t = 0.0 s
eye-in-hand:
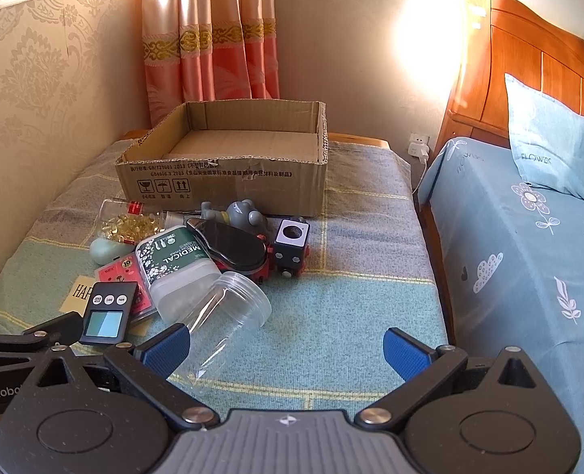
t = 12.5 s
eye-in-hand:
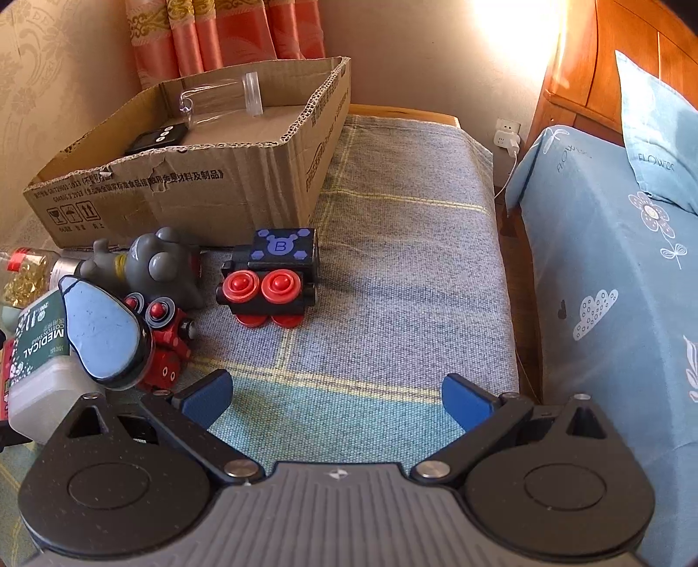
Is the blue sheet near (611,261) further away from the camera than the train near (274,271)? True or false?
True.
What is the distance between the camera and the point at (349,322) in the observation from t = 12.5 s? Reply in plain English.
It's about 17.5 cm away.
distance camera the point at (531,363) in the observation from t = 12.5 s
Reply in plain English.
Looks like 65.7 cm.
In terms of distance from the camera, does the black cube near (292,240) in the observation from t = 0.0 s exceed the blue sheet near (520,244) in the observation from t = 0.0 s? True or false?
False.
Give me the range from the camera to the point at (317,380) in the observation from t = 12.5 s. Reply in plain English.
Maybe 15.5 cm.
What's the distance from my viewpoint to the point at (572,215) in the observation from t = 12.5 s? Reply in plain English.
Roughly 54.0 cm.
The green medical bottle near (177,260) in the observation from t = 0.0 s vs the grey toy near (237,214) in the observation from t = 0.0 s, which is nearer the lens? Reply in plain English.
The green medical bottle, it seems.
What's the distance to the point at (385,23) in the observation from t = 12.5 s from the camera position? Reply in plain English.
Somewhere near 68.6 cm.
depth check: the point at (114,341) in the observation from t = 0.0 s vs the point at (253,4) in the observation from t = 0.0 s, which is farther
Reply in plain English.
The point at (253,4) in the observation from t = 0.0 s is further away.
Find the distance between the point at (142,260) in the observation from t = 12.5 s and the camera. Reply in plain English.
Depth: 15.5 cm.
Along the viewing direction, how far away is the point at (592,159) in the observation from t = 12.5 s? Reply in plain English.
53.0 cm.
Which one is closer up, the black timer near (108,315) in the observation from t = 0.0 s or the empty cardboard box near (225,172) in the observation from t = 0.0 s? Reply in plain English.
I'd say the black timer.
